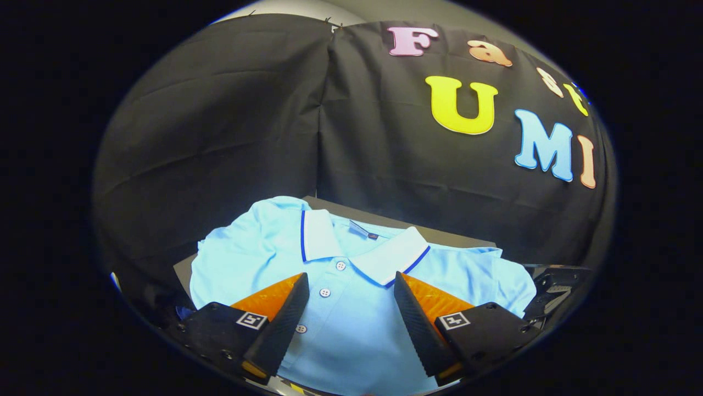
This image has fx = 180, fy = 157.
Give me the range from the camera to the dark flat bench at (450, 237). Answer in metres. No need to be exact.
about 0.26 metres
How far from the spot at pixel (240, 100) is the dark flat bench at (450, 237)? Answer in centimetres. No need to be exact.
about 76 centimetres
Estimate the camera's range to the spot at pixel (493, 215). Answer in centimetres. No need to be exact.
about 63 centimetres
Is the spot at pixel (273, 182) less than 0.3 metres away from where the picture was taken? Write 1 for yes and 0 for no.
0
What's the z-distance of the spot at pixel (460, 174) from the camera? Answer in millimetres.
about 660 millimetres
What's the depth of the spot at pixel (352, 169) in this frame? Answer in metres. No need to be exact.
about 0.81 metres
